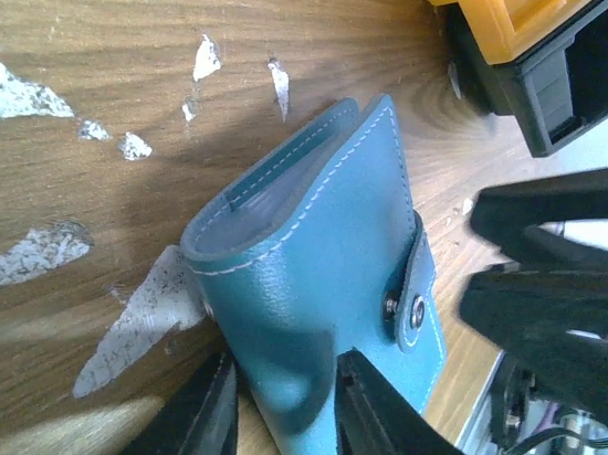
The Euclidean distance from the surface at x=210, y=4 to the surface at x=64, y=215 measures 5 centimetres.
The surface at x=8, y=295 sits 6 centimetres from the camera.
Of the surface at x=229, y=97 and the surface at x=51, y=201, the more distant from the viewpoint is the surface at x=229, y=97.
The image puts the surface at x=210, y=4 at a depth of 9 centimetres.
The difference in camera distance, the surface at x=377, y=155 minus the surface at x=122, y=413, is 3 centimetres.
